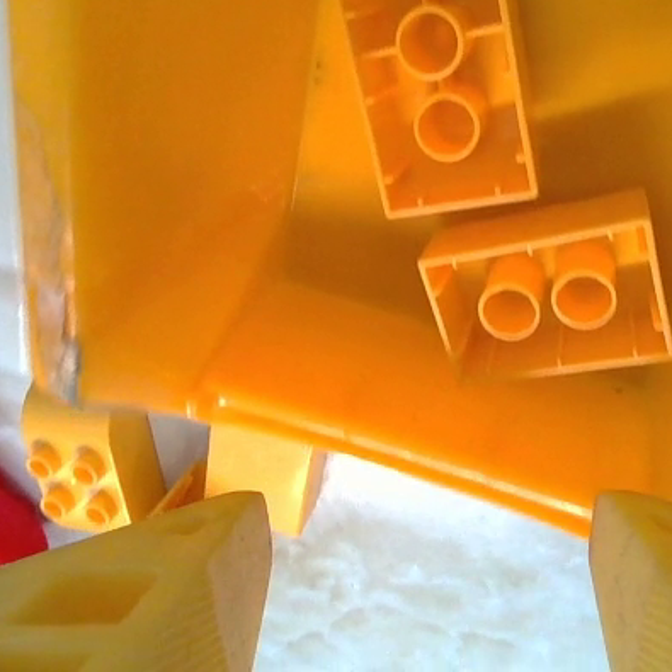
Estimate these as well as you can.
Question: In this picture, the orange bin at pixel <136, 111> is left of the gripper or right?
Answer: For the orange bin at pixel <136, 111>, it's left.

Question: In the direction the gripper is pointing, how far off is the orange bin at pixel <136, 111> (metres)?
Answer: The orange bin at pixel <136, 111> is 0.033 metres ahead.

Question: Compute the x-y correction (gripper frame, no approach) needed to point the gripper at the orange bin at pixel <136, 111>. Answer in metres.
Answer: The sideways and vertical offset from the gripper's axis to the orange bin at pixel <136, 111> is 0.044 metres to the left and 0.050 metres up.

